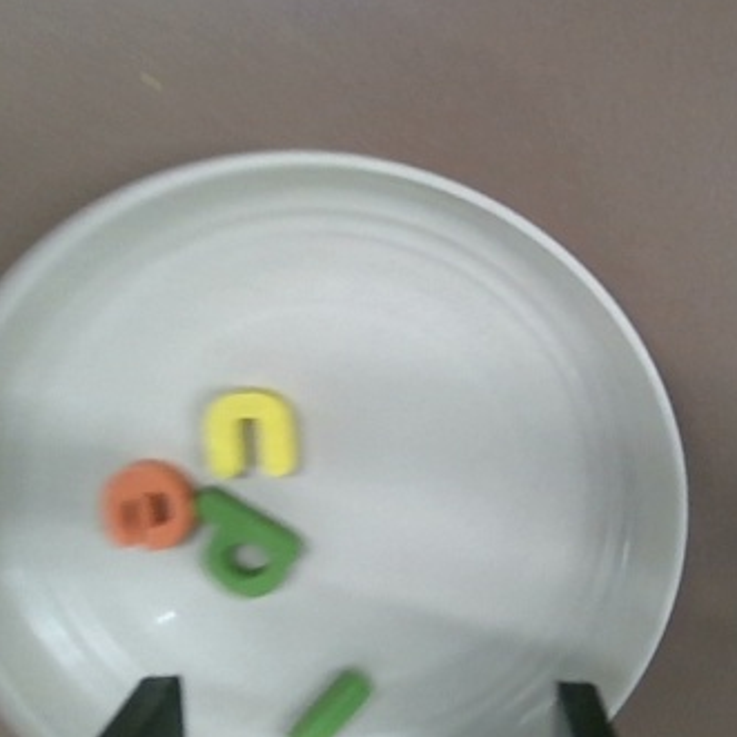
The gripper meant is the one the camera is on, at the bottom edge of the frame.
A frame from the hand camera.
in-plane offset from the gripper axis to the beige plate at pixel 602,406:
5.8 centimetres to the right and 5.1 centimetres up
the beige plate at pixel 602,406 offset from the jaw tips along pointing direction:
7.5 centimetres
